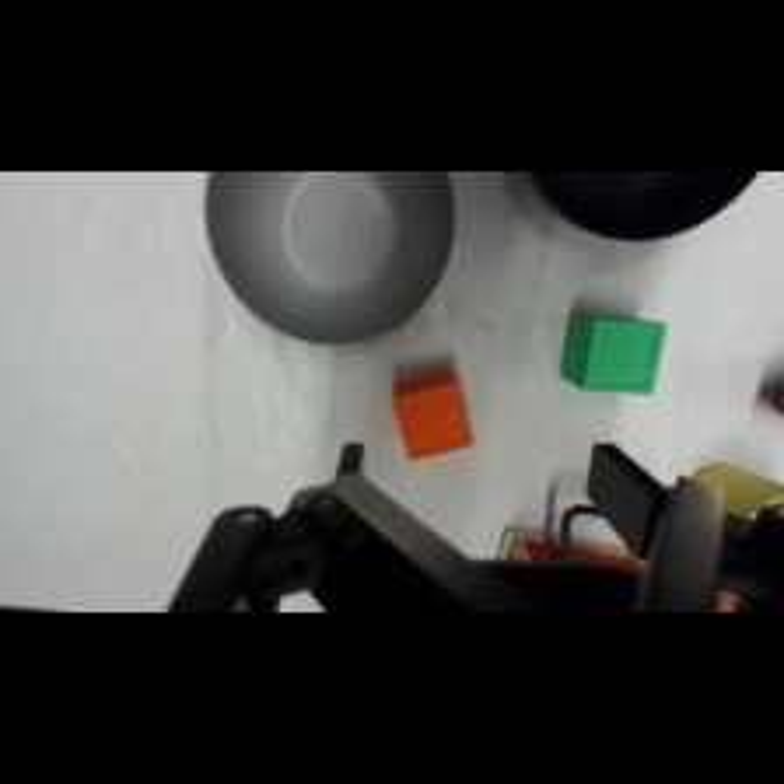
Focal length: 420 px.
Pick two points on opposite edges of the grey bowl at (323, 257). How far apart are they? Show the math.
True size ≈ 17.8 cm
Opposite edges: (218, 257), (449, 257)
Apparent size = 449 − 218 = 231 px
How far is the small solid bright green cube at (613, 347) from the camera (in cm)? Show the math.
True size ≈ 5.5 cm
Opposite edges: (611, 388), (616, 319)
Apparent size = √((616 − 611)² + (388 − 319)²) = 69 px
Depth = focal length × true size / apparent size = 420 × 5.5 / 69 = 33.5 cm
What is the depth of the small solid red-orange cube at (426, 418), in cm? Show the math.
True size ≈ 5.4 cm
Opposite edges: (399, 425), (464, 409)
Apparent size = √((464 − 399)² + (425 − 409)²) = 67 px
Depth = focal length × true size / apparent size = 420 × 5.4 / 67 = 33.9 cm
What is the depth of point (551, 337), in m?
0.38
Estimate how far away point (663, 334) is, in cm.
32.7
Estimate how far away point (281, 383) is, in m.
0.39
